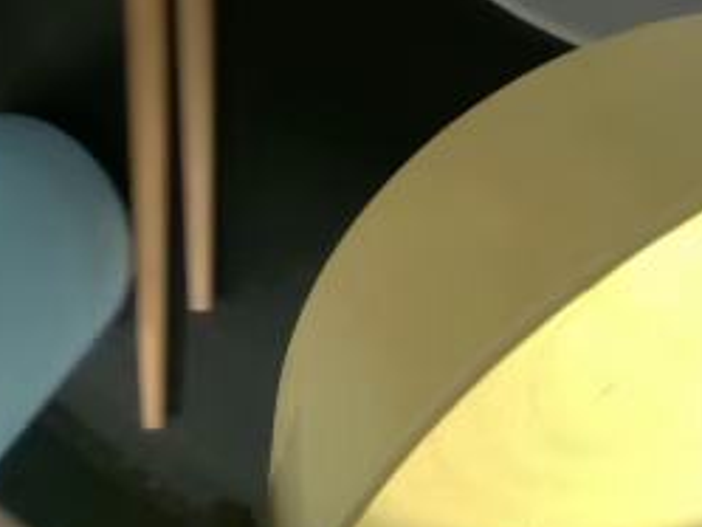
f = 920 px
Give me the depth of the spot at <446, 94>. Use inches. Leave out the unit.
7.0
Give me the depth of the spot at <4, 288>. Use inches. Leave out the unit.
6.1
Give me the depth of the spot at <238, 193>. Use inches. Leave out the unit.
7.8
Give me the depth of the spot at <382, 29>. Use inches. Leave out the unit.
7.0
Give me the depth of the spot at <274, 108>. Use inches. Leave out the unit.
7.4
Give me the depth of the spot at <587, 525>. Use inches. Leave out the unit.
5.2
